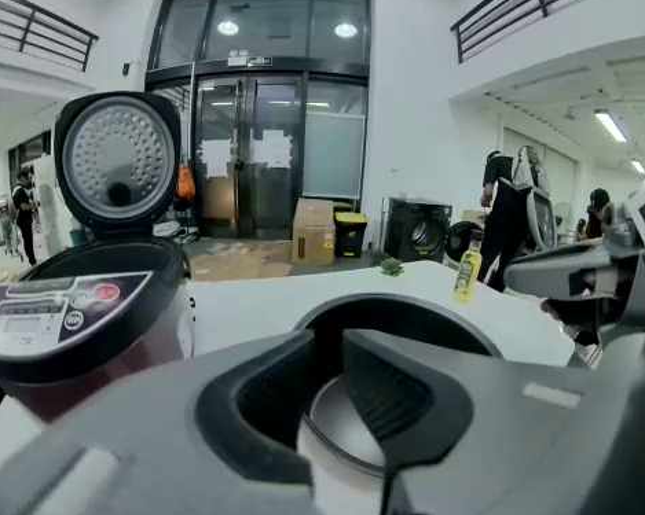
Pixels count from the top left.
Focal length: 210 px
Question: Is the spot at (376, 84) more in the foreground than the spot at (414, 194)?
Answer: Yes

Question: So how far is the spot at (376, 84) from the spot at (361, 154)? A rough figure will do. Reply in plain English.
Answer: That's roughly 1.0 metres.

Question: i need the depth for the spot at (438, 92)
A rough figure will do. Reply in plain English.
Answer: It's roughly 2.1 metres from the lens.

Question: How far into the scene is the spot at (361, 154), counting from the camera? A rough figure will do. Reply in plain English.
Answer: About 2.8 metres from the camera.

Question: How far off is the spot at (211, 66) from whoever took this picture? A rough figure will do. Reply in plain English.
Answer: About 2.0 metres from the camera.

